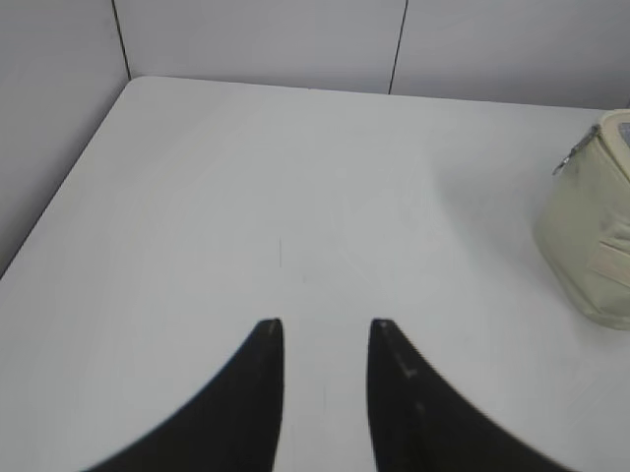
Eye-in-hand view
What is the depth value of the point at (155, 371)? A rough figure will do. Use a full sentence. In camera coordinates, the point at (155, 371) has a depth of 35 centimeters.
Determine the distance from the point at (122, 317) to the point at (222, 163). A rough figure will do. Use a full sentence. The point at (222, 163) lies at a distance from the point at (122, 317) of about 21 centimeters.
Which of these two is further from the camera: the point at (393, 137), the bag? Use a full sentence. Between the point at (393, 137) and the bag, the greater distance from the camera belongs to the point at (393, 137).
